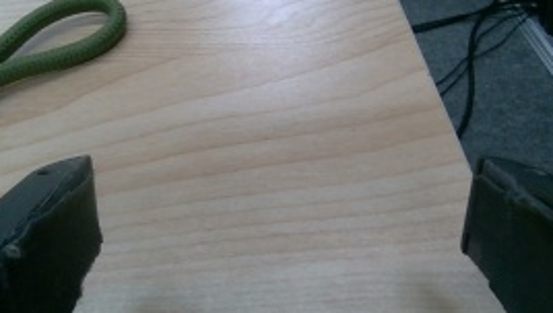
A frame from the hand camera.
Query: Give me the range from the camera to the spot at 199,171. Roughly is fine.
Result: It's 13 centimeters away.
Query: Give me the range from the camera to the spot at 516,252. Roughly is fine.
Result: It's 8 centimeters away.
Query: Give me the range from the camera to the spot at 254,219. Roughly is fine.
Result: It's 12 centimeters away.
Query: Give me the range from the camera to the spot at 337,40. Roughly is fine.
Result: It's 17 centimeters away.
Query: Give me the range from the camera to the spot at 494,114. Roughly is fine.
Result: It's 95 centimeters away.
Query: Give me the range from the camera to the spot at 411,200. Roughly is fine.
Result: It's 13 centimeters away.
